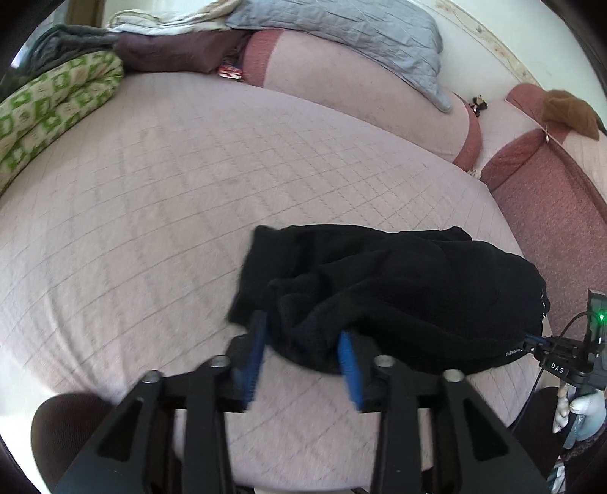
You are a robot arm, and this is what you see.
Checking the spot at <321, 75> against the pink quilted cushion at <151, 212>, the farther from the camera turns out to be the spot at <321, 75>.
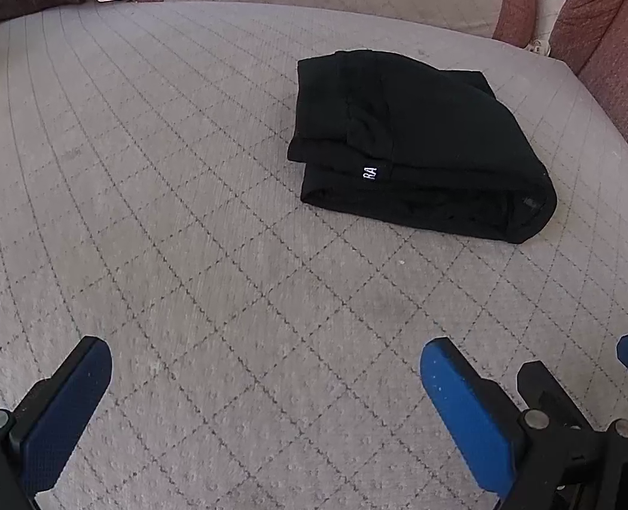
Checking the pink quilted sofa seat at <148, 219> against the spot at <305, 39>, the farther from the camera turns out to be the spot at <305, 39>.
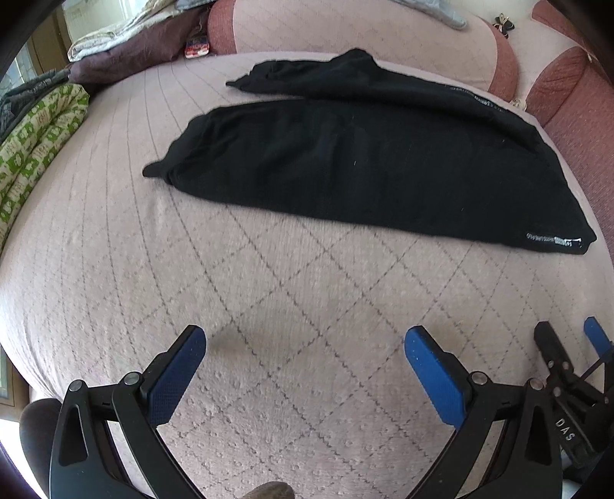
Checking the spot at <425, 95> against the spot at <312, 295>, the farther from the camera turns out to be the spot at <425, 95>.
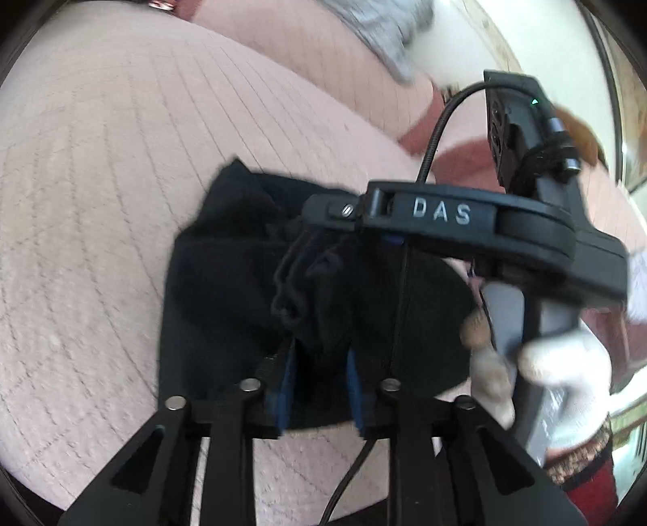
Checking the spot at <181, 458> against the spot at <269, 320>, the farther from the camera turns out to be the spot at <269, 320>.
